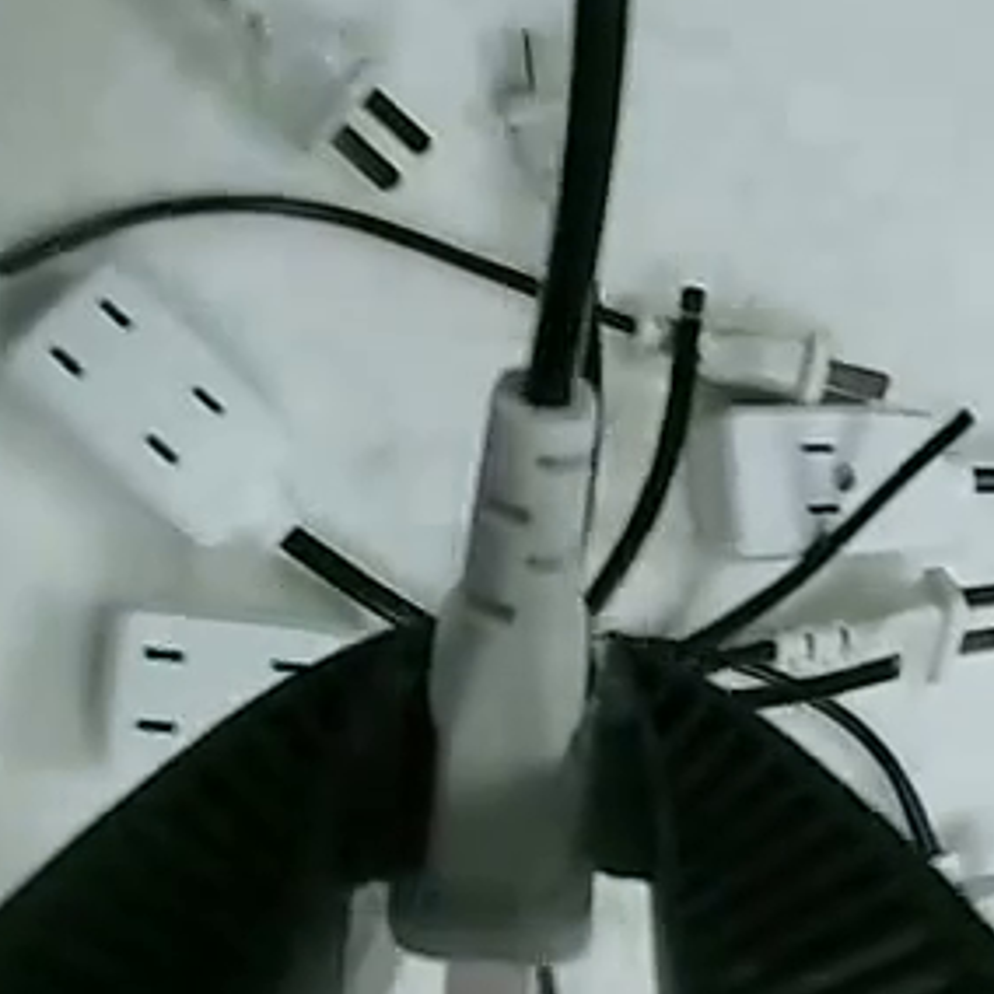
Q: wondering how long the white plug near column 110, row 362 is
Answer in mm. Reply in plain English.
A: In real life, the white plug near column 110, row 362 is about 57 millimeters long.
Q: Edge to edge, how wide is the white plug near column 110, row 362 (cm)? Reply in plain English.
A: The real-world width of the white plug near column 110, row 362 is close to 2.8 centimeters.
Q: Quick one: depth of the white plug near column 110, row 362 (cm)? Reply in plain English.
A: The distance from the camera to the white plug near column 110, row 362 is 28.8 centimeters.
